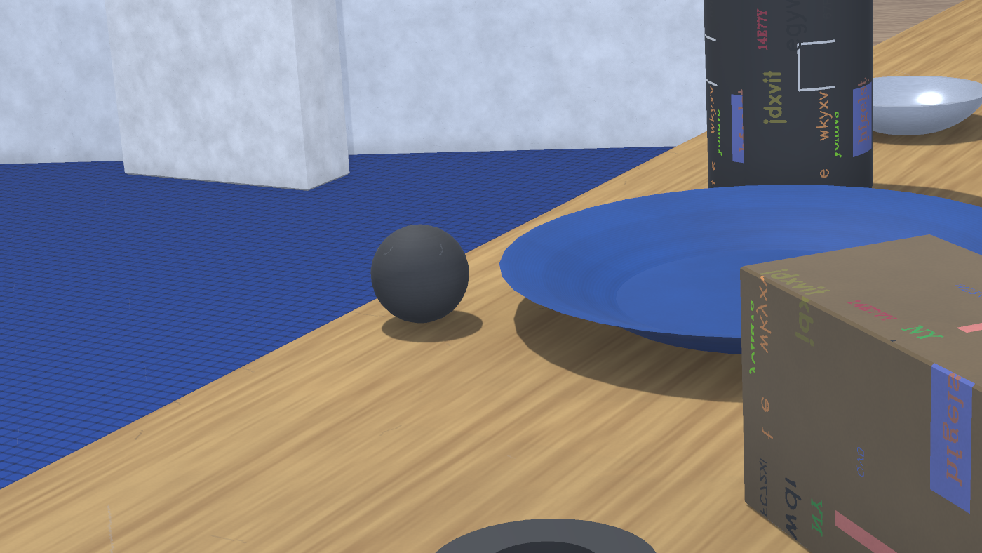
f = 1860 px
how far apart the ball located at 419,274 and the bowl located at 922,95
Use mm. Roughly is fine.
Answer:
It comes to 452 millimetres.
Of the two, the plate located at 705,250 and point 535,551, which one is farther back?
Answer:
The plate located at 705,250 sits farther back.
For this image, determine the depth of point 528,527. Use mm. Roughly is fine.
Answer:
It's about 511 millimetres away.
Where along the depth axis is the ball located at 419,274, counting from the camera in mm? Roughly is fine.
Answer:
I'd say 731 millimetres.
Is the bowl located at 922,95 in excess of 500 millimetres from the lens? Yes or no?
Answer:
Yes
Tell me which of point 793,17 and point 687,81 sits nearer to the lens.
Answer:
Point 793,17, I think.
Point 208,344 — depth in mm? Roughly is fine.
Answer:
2811 millimetres or so.
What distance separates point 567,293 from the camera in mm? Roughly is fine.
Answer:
Around 741 millimetres.
